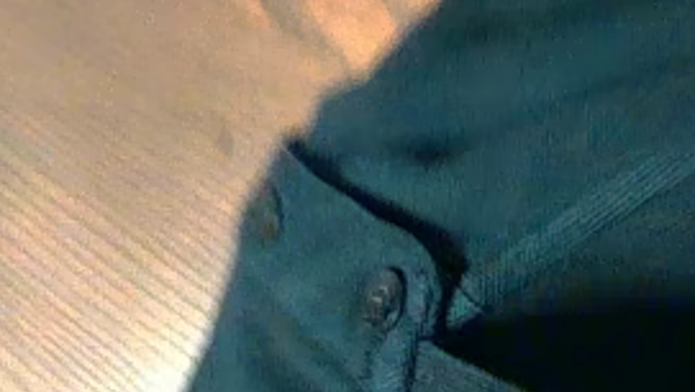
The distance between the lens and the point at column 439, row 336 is 16.7 centimeters.
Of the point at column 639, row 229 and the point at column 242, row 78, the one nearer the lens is the point at column 639, row 229.
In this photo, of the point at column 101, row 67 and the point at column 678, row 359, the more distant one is the point at column 101, row 67.
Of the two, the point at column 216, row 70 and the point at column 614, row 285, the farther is the point at column 216, row 70.
